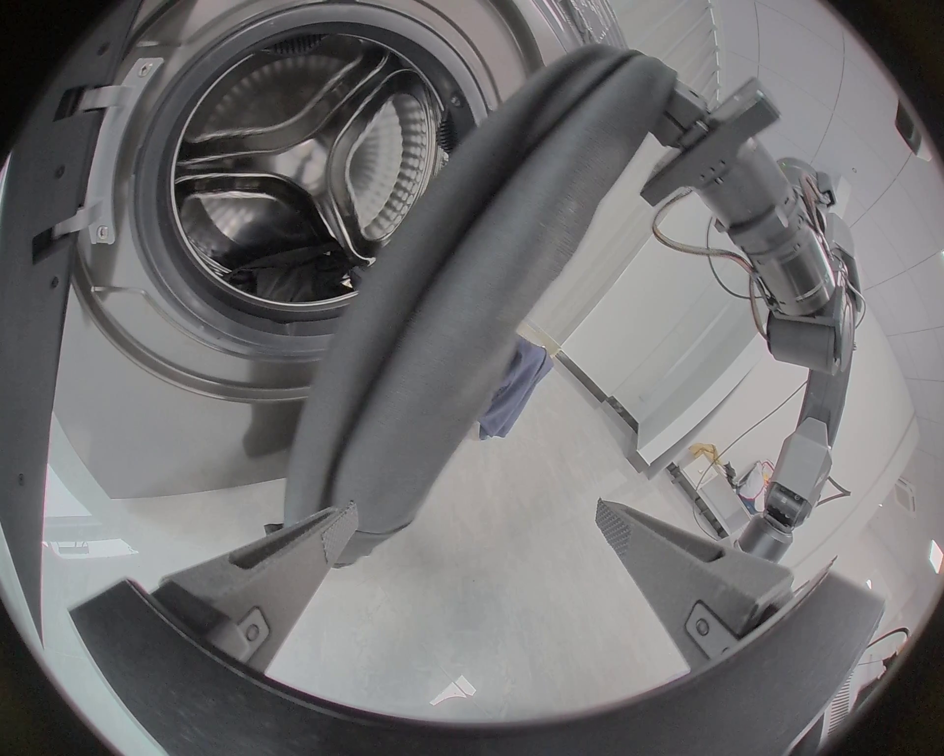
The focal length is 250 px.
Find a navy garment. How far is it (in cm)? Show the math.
Pixel: (532, 363)
Edges: (495, 436), (537, 346)
Size in the image = sqrt((537 - 495)**2 + (436 - 346)**2) = 99 px
True size ~ 28.3 cm
Distance from the camera = focal length * true size / size in the image = 250 * 28.3 / 99 = 71.5 cm
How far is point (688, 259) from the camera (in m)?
1.69
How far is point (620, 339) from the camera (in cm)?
214.7
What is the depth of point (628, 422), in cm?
225.5
